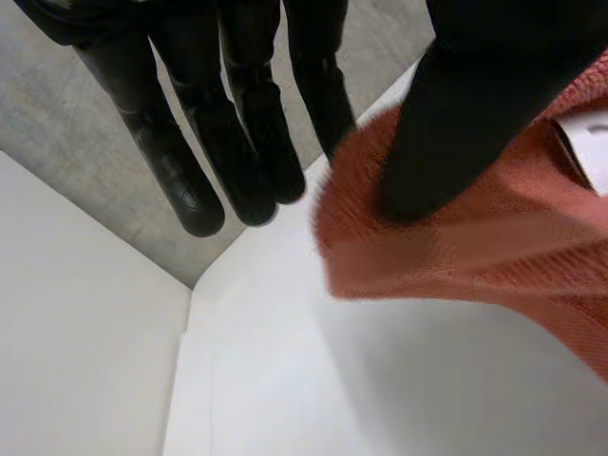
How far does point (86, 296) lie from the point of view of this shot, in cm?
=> 46.7 cm.
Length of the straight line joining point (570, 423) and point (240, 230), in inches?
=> 23.2 in.
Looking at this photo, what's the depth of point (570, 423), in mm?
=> 157 mm.
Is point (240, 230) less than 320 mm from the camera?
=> No.
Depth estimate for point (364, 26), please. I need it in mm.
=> 614 mm.
